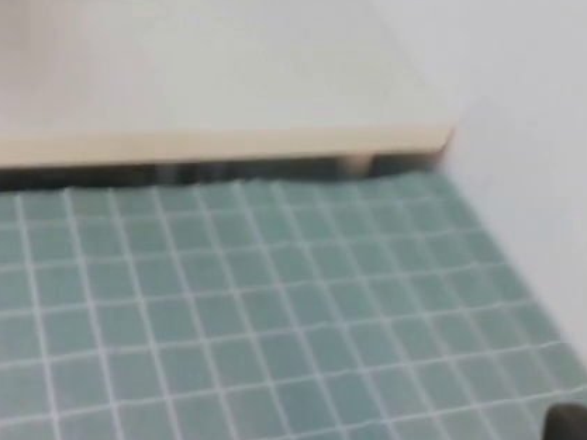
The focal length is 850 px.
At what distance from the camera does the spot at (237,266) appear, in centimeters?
75.7 cm
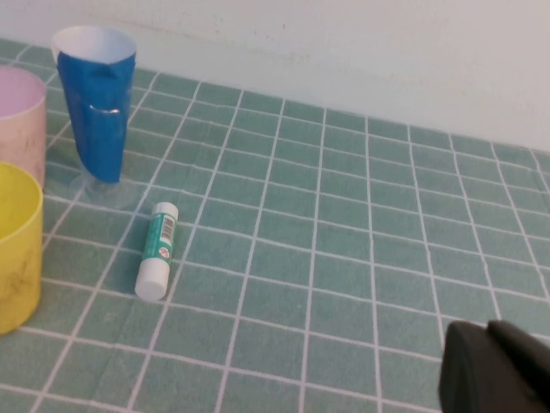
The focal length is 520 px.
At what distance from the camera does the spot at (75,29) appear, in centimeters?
38.5 cm
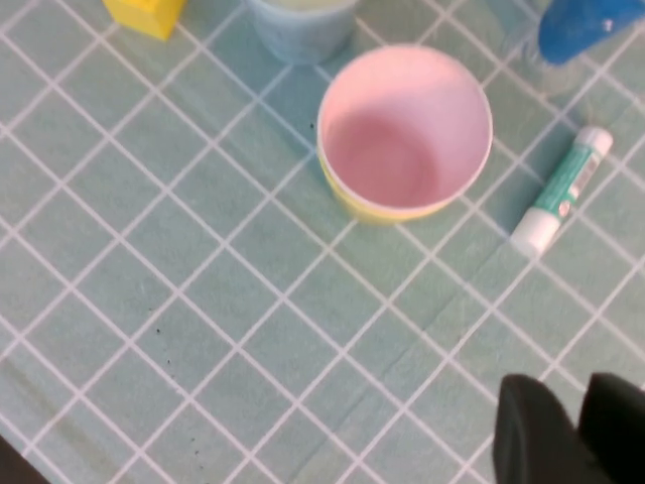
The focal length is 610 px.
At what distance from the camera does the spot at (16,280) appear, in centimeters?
38.2 cm
